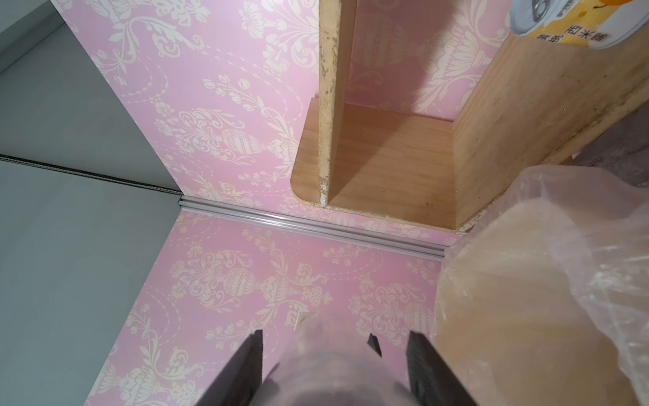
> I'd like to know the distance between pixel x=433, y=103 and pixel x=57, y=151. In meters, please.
1.421 m
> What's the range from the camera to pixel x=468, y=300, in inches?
11.3 in
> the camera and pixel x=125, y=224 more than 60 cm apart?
Yes
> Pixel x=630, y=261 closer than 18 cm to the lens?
Yes
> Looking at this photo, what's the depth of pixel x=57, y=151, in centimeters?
111.2 cm
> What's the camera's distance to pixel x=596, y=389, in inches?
10.4 in
